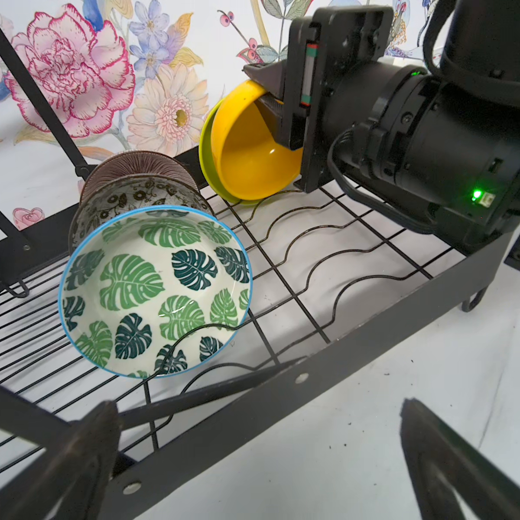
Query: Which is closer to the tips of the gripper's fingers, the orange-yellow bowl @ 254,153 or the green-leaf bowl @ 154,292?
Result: the green-leaf bowl
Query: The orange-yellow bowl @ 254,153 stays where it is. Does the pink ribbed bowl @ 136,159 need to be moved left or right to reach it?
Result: right
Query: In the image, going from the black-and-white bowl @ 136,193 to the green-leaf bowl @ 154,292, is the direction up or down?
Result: down
